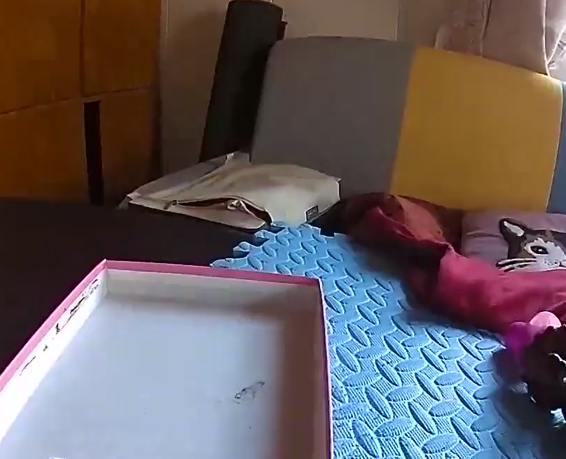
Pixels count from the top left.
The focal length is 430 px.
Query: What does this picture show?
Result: It shows an indoor room with an empty pink-edged box next to a blue mat, with a pale bag, a red cloth and a cushion around them.
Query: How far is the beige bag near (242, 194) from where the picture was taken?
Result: approx. 69.3cm
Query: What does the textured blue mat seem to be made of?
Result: Soft foam
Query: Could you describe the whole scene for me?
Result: An open, shallow white box with a pink rim sits in the foreground beside a textured blue mat. A crumpled dark red cloth and a cushion with an animal face are on the right, and a pale bag lies further back. Behind them are a padded grey and yellow panel, a dark upright roll and brown wooden cabinets.
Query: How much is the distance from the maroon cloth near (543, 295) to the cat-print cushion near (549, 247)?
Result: approx. 40.6cm
